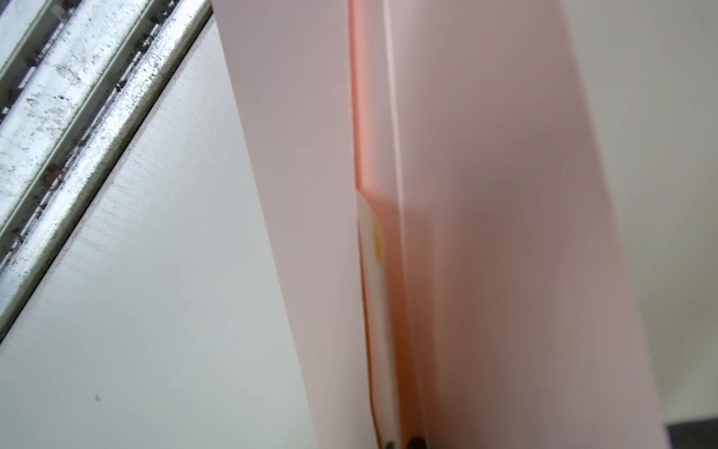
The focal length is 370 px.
estimated depth of the point at 7,39	7.4 inches
the point at 712,196 distance to camera	12.0 inches
distance from the point at 182,401 to the point at 7,39	7.3 inches
closer one (the point at 87,84, the point at 194,406)	The point at 87,84
the point at 182,401 camera depth	8.9 inches
